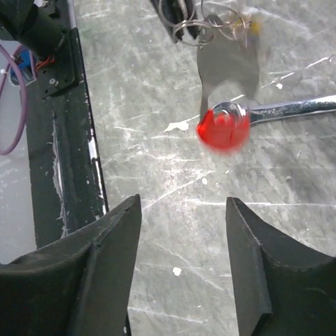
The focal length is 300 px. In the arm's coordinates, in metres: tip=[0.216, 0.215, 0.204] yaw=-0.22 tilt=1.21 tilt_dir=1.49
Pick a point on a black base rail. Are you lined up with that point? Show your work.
Black base rail: at (58, 140)
Spot straight below the gripper: (253, 236)
Gap right in the picture ≈ -0.281 m
Gap up in the picture ≈ 0.149 m
Picture right, in the arm's axes = (cos(yaw), sin(yaw)) = (cos(-0.22), sin(-0.22)) = (0.976, -0.218)
Picture up, in the arm's axes = (-sin(yaw), cos(yaw)) = (0.218, 0.976)
Move = gap right × picture right + gap up × picture up = -0.281 × (0.976, -0.218) + 0.149 × (0.218, 0.976) = (-0.242, 0.207) m
New position = tip + move = (0.216, 0.215) + (-0.242, 0.207) = (-0.026, 0.422) m
Length of the move = √((-0.242)² + 0.207²) = 0.318 m
Lined up (within 0.02 m)? 0.318 ≥ 0.02, so no
